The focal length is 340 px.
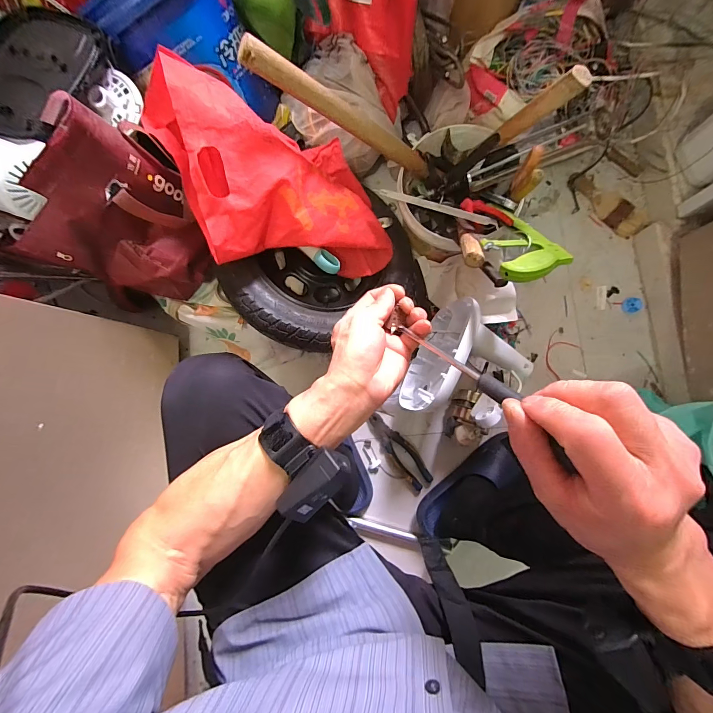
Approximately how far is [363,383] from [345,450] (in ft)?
1.424

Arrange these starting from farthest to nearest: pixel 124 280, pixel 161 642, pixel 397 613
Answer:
pixel 124 280 → pixel 397 613 → pixel 161 642

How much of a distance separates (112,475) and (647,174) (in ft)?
3.981

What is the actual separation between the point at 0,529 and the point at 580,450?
66.6 centimetres

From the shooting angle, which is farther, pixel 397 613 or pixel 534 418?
pixel 397 613

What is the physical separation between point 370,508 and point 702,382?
0.652 m

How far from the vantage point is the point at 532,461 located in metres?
0.210

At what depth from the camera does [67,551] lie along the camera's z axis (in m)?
0.534

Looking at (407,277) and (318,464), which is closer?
(318,464)

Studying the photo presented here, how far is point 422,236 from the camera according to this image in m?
0.663

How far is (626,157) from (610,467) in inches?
35.54

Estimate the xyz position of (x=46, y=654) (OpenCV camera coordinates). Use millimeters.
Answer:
(-179, 172, 199)

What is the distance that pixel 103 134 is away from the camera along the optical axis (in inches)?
17.49

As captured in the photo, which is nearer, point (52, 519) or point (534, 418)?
point (534, 418)

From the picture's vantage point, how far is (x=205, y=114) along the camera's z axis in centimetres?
49.4

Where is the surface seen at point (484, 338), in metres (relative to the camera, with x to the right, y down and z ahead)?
(0.242, -0.035, 0.649)

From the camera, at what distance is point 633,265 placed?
740 millimetres

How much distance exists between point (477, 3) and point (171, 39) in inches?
21.70

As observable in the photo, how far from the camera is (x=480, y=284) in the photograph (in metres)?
0.704

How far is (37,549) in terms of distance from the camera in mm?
495

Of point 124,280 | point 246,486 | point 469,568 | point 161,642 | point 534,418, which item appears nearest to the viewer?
point 534,418

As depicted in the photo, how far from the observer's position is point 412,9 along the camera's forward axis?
57.8 centimetres

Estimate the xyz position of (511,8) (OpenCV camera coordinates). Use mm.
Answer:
(292, -658, 648)
